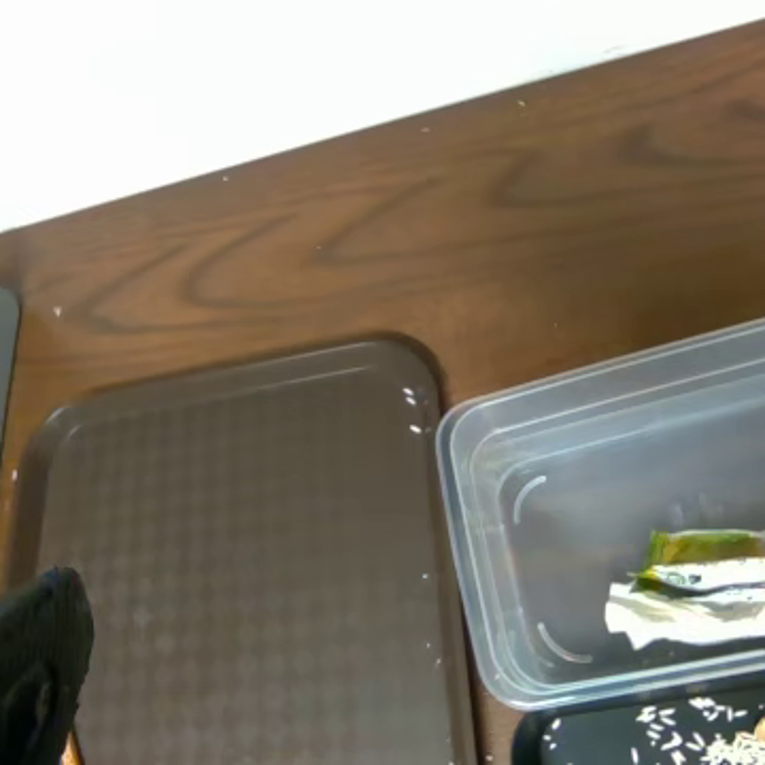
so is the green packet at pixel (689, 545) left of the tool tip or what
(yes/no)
No.
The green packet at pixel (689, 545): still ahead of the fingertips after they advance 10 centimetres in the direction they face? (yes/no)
Yes.
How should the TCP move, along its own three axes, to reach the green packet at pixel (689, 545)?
13.1 centimetres to the right, 14.4 centimetres down, 20.4 centimetres forward.
